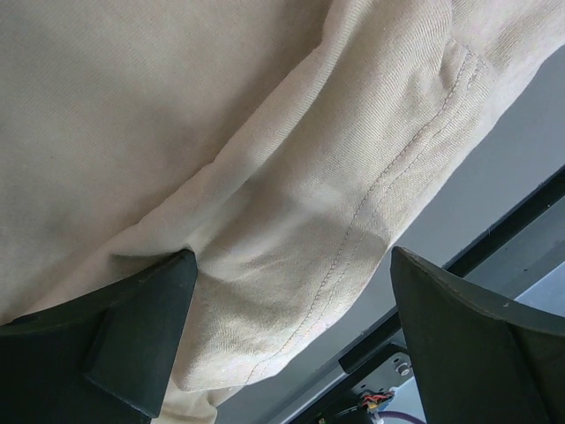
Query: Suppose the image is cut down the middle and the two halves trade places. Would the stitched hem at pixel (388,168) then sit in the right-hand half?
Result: no
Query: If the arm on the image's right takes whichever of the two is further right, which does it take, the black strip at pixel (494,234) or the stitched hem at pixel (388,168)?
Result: the black strip
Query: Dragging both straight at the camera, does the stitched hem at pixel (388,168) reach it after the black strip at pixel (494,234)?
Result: no
